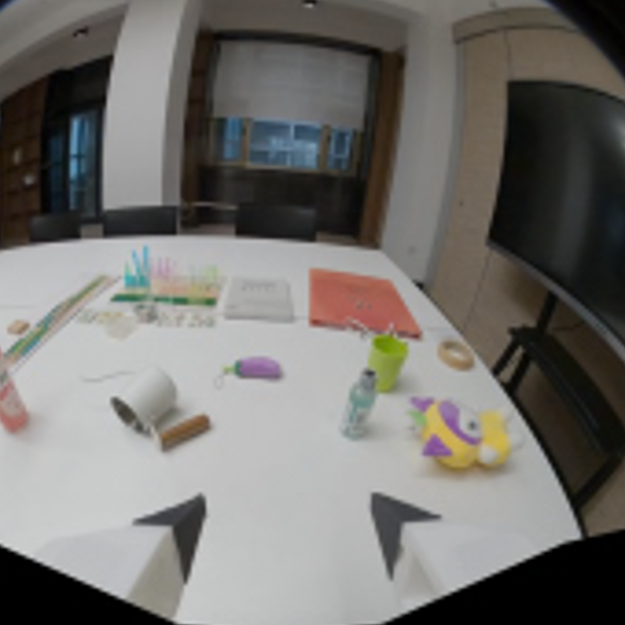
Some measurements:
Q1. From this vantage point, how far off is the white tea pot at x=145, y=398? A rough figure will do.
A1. approx. 40 centimeters

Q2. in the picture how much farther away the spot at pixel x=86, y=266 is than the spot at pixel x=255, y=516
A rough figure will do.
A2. approx. 65 centimeters

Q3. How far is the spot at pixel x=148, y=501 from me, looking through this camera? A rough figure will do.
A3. approx. 32 centimeters

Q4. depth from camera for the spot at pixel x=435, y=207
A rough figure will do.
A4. approx. 283 centimeters

